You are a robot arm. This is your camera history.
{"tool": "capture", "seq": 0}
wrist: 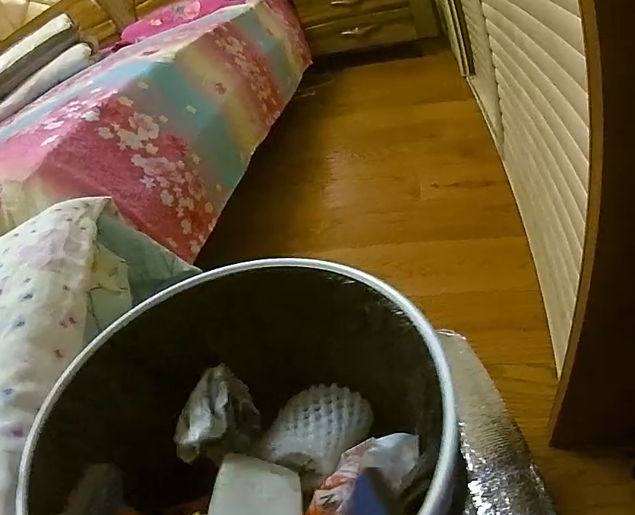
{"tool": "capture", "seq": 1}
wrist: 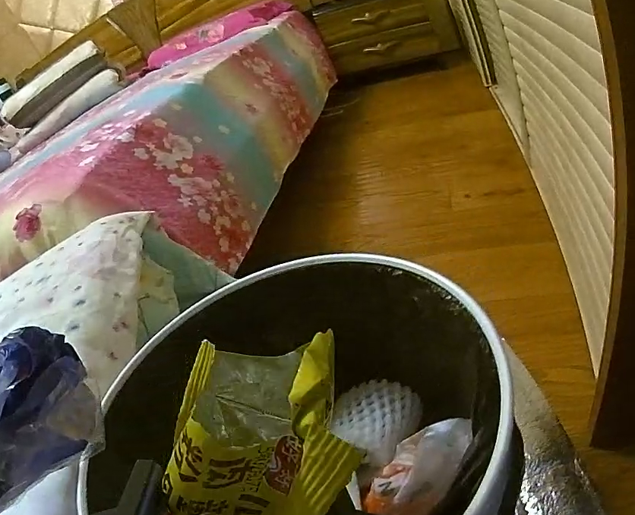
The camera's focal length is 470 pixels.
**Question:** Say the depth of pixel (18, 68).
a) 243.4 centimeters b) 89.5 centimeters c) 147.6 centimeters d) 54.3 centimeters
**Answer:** a

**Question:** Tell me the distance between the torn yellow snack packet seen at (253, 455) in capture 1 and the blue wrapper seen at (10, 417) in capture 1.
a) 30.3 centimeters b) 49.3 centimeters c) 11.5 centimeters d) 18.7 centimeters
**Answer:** c

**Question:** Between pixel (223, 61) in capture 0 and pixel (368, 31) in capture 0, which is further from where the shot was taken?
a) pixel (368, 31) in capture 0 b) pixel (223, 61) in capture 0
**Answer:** a

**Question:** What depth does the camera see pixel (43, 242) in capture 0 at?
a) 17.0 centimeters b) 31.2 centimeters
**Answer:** b

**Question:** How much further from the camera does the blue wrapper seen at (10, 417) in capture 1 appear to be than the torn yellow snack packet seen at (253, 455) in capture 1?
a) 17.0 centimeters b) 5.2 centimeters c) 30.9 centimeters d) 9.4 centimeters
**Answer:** b

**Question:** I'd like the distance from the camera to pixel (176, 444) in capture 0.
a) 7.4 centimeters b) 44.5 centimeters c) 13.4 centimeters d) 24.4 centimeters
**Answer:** d

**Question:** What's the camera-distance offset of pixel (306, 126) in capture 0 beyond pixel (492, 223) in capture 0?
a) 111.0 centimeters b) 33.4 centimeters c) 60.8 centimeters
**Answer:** c

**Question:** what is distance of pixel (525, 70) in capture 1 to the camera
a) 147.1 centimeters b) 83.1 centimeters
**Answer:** b

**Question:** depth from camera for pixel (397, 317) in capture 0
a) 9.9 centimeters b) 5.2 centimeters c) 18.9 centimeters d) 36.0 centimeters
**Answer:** c

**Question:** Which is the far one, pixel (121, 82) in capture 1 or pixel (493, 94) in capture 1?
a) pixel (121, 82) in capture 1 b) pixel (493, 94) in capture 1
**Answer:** a

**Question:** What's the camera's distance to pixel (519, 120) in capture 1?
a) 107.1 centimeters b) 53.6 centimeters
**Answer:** a

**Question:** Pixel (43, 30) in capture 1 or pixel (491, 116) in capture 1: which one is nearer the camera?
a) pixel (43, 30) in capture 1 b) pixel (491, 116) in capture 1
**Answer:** b

